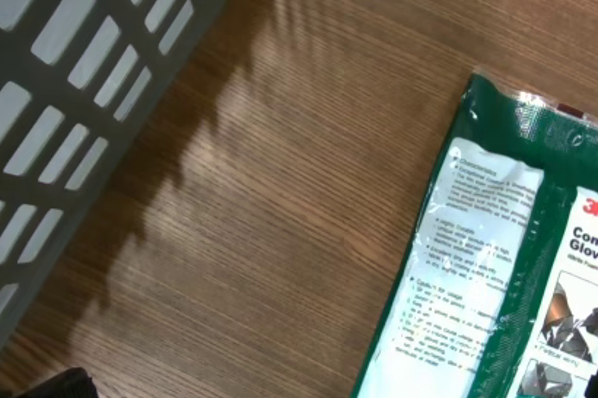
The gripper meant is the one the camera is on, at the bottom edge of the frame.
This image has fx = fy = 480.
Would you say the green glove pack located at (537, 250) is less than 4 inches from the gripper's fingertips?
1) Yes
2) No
2)
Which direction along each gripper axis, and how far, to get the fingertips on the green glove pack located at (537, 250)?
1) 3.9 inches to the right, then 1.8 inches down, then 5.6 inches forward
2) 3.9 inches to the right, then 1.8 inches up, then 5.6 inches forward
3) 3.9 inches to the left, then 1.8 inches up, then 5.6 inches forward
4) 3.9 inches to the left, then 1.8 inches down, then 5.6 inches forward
1)
